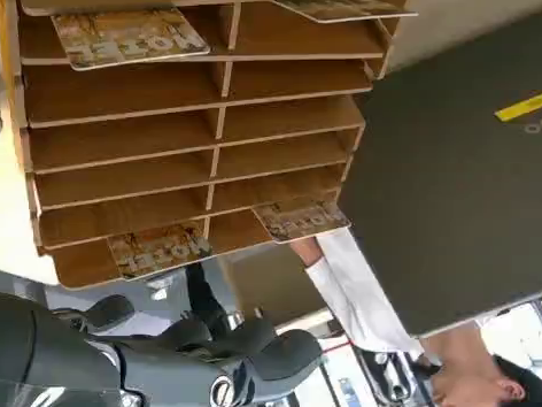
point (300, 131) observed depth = 0.283 m
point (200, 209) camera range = 0.288 m
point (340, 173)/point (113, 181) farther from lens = point (340, 173)
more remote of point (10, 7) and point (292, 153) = point (292, 153)
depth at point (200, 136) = 0.258 m
